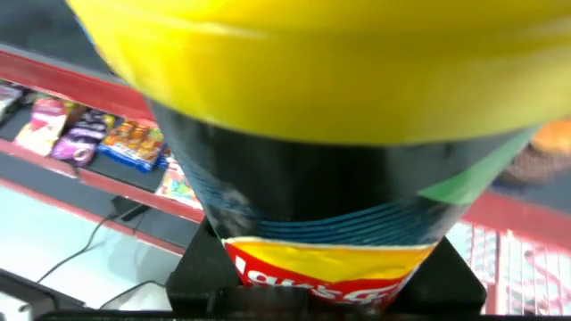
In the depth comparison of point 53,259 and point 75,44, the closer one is point 75,44.
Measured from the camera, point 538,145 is 8.6 inches away.
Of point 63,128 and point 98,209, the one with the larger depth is point 98,209.
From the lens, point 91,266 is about 43.4 inches away.
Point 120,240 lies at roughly 44.4 inches from the camera.
